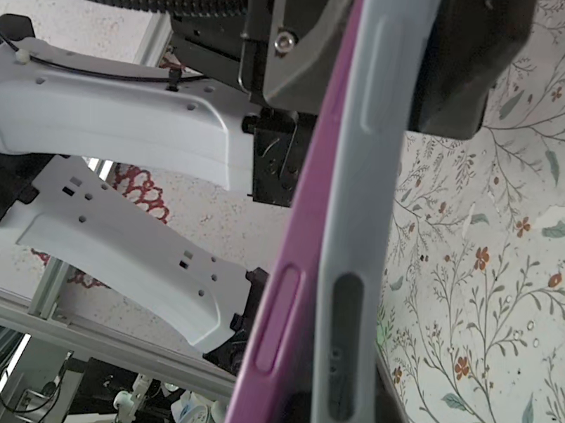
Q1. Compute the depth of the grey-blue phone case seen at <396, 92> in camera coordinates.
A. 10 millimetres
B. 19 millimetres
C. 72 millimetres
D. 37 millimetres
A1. C. 72 millimetres

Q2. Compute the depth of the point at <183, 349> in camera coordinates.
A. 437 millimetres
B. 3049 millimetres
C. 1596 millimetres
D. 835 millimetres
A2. D. 835 millimetres

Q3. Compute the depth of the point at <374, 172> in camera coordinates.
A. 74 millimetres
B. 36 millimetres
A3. A. 74 millimetres

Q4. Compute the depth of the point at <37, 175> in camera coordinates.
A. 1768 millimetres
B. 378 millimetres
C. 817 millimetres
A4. B. 378 millimetres

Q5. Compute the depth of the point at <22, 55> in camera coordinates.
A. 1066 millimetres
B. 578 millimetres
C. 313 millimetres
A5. C. 313 millimetres

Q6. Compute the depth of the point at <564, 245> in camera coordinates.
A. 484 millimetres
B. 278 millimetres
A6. B. 278 millimetres

